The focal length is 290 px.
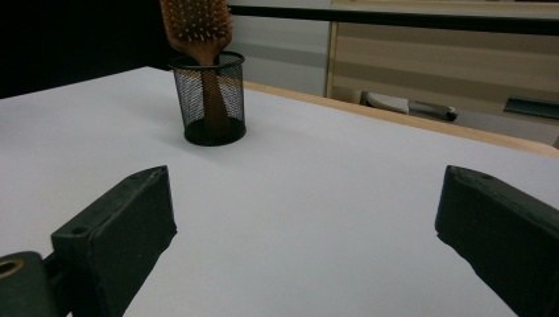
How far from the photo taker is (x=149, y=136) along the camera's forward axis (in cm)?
38.1

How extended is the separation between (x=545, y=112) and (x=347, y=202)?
1.330 meters

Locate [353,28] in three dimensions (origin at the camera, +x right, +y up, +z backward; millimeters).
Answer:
(362, 625, -1378)

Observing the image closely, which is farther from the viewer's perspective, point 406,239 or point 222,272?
point 406,239

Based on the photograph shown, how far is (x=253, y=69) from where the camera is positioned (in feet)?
5.821

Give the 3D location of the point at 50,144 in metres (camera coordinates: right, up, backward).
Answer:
(-0.288, 0.017, -0.359)

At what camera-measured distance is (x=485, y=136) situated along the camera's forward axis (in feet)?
1.404

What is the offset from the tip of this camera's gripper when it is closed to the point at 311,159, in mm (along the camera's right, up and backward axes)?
(29, 5, -221)

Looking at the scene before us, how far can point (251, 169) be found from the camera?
0.314 m

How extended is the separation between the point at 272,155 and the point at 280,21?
139.7 cm

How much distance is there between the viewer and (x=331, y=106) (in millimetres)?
533

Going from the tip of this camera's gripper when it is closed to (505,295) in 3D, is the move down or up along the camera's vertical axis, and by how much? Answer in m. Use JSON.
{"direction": "down", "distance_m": 0.028}

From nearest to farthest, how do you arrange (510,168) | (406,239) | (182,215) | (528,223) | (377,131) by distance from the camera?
1. (528,223)
2. (406,239)
3. (182,215)
4. (510,168)
5. (377,131)

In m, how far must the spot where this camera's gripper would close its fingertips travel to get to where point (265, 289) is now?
0.114

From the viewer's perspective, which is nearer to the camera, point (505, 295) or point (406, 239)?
point (505, 295)

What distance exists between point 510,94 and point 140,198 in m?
1.491

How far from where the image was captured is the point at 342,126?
41.2 cm

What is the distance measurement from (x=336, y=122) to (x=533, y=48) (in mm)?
1120

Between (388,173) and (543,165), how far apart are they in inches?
7.16

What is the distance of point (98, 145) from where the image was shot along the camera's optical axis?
14.09 inches

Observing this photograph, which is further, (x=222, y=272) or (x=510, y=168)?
(x=510, y=168)

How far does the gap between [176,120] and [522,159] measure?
0.452m

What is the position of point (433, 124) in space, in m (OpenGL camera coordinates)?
(0.251, 0.054, -0.464)

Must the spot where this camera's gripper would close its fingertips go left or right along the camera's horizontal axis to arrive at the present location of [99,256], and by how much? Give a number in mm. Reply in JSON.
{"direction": "left", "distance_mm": 46}

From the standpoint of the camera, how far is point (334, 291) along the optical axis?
0.189 m

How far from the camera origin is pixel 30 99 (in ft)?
1.635

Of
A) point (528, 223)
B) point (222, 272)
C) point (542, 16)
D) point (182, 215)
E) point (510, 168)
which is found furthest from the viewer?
point (542, 16)
